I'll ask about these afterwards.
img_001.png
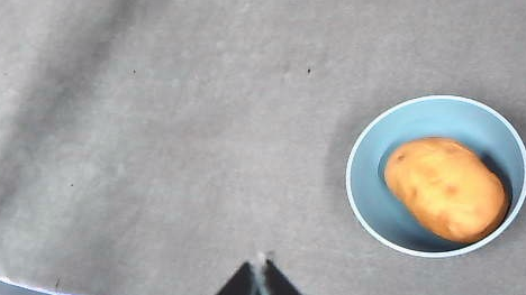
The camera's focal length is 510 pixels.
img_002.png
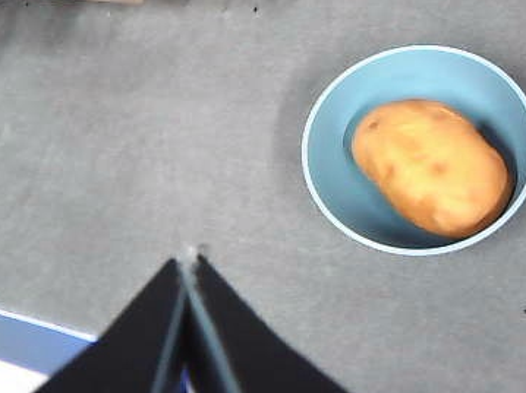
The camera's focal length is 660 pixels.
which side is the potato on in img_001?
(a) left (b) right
(b)
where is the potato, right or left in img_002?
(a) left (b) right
(b)
